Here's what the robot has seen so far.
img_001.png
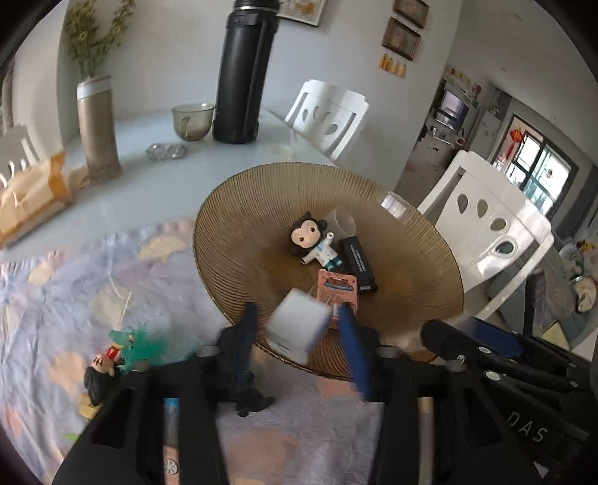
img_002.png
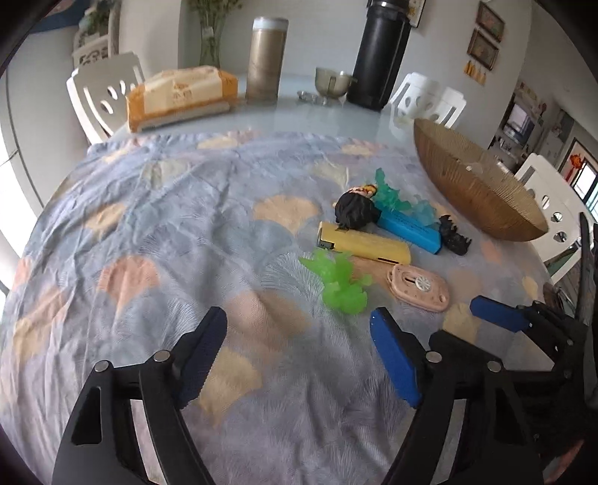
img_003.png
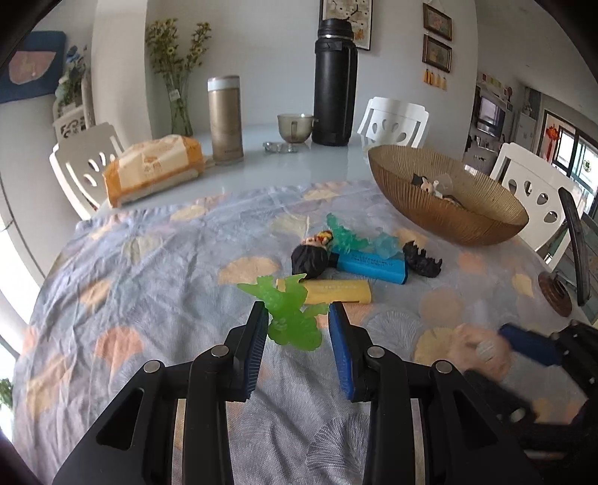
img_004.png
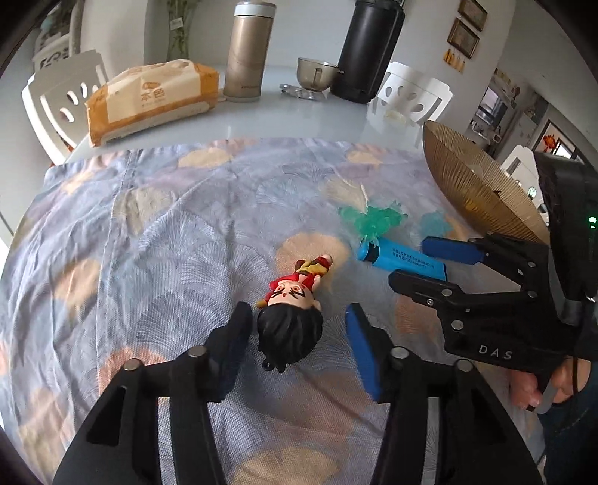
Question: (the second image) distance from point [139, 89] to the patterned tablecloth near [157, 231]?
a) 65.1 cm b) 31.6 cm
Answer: b

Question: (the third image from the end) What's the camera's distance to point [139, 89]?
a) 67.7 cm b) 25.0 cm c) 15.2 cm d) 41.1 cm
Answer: b

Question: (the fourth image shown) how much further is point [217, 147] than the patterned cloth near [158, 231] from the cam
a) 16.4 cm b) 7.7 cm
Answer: b

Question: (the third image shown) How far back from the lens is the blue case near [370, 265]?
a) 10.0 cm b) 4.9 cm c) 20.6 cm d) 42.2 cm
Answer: c

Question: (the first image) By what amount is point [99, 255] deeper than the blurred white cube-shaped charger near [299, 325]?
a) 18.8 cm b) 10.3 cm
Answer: b

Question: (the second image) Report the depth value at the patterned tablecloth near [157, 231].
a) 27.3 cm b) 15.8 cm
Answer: b

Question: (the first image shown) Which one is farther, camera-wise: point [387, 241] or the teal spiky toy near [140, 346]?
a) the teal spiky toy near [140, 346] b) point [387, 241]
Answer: b

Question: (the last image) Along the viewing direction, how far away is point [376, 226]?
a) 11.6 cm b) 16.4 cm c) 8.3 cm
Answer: b

